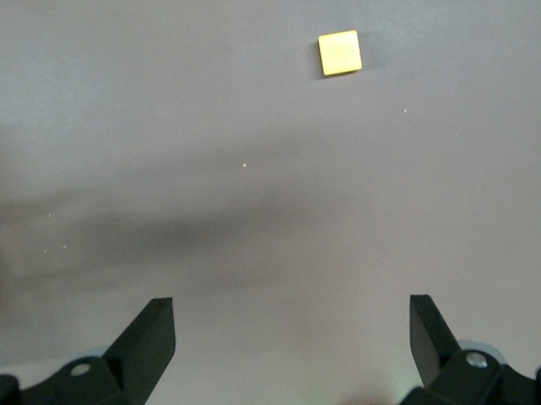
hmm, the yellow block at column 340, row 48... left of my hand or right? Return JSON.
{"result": "right"}
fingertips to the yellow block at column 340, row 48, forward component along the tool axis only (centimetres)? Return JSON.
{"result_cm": 37.3}
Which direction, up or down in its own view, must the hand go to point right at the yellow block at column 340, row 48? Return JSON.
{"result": "up"}
